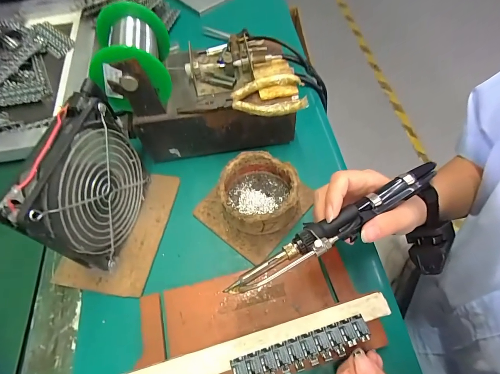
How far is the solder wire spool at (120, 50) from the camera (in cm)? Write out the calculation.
Edge pixels: (129, 1), (129, 111)
Real size across the view ≈ 11.0 cm
Size in pixels = 111 − 1 = 110 px
Focal length ≈ 290 px
Distance from the camera = focal length × real size ÷ size in pixels = 290 × 11.0 ÷ 110 = 29.0 cm
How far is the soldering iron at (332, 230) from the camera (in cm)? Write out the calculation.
Edge pixels: (224, 291), (429, 181)
Real size across the view ≈ 19.0 cm
Size in pixels = √((429 − 224)² + (291 − 181)²) = 233 px
Distance from the camera = focal length × real size ÷ size in pixels = 290 × 19.0 ÷ 233 = 23.6 cm
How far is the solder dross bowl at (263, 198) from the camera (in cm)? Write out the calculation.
Edge pixels: (258, 150), (258, 235)
Real size across the view ≈ 9.0 cm
Size in pixels = 235 − 150 = 85 px
Distance from the camera = focal length × real size ÷ size in pixels = 290 × 9.0 ÷ 85 = 30.7 cm
